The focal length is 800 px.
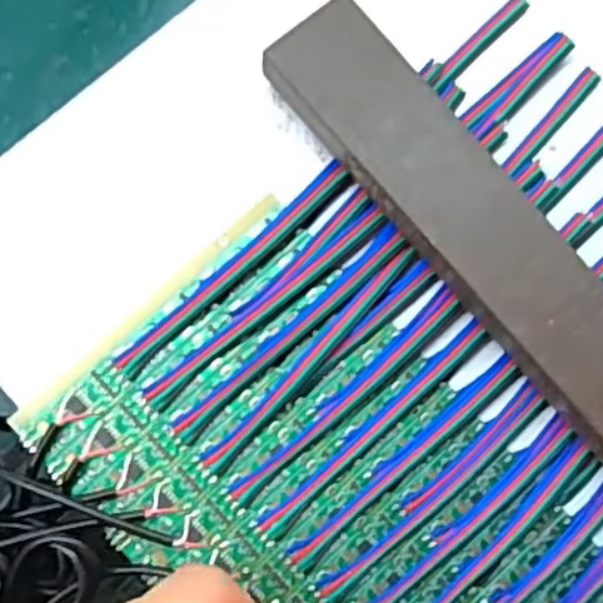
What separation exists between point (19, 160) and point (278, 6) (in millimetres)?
88

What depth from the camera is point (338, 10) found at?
0.22 meters

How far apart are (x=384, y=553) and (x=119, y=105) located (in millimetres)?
150

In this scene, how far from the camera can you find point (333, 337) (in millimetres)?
230

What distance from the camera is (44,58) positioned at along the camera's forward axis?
28.3 centimetres

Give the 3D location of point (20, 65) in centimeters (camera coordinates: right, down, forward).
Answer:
(-9.4, -7.9, 28.3)

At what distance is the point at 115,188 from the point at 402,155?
0.278 feet

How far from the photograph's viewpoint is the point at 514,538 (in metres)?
0.22

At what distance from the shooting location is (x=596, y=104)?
23.5 cm

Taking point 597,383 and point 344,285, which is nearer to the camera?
point 597,383

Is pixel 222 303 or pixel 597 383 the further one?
pixel 222 303

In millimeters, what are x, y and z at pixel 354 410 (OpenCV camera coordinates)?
(16, 31, 228)

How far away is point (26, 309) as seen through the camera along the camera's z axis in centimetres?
23.8

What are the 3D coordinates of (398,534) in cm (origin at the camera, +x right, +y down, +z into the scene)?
(2.8, 6.6, 22.3)

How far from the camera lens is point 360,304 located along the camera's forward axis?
9.05 inches

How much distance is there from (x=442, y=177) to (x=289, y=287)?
53 mm

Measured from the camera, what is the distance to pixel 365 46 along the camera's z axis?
0.722 feet

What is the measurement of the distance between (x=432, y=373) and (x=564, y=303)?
42 mm

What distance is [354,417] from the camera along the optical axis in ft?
0.75

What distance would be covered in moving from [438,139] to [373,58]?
2.8 centimetres

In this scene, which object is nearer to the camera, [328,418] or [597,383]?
[597,383]
